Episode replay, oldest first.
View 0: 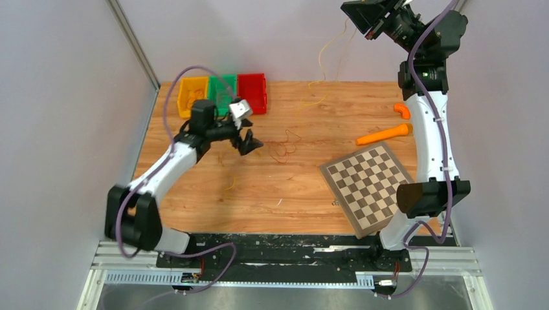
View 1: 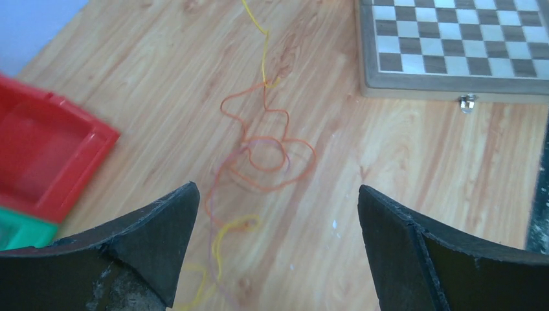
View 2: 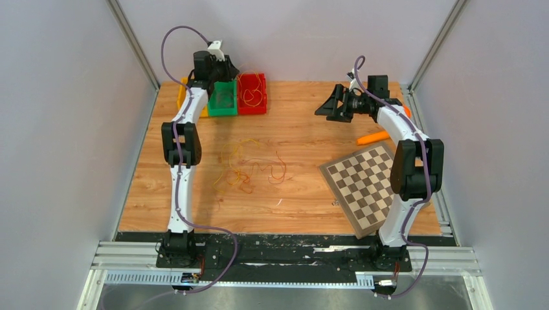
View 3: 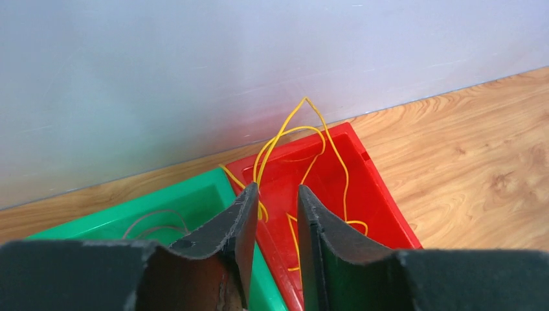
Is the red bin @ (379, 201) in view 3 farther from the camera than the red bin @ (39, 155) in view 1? no
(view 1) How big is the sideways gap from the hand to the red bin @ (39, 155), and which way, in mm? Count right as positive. -308
